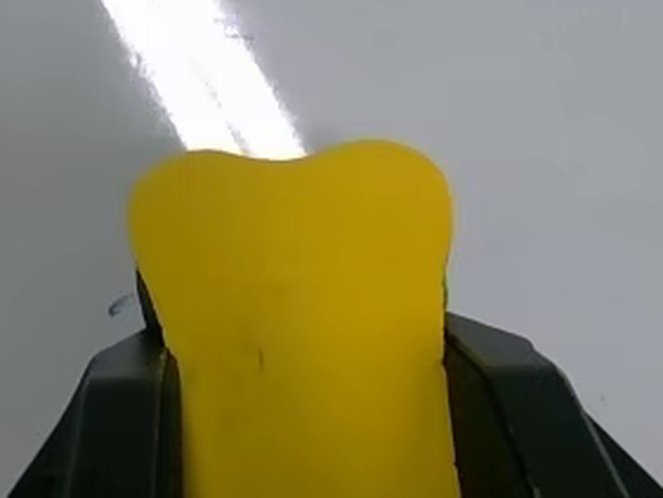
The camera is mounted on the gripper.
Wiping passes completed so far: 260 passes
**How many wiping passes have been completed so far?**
So far, 260 passes have been completed.

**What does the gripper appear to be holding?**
A yellow object with a wavy top

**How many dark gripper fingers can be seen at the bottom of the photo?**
Two fingers

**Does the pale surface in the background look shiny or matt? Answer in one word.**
Shiny

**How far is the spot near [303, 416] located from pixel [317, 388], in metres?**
Roughly 0.003 meters.

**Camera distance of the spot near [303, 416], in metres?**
It's about 0.087 meters away.

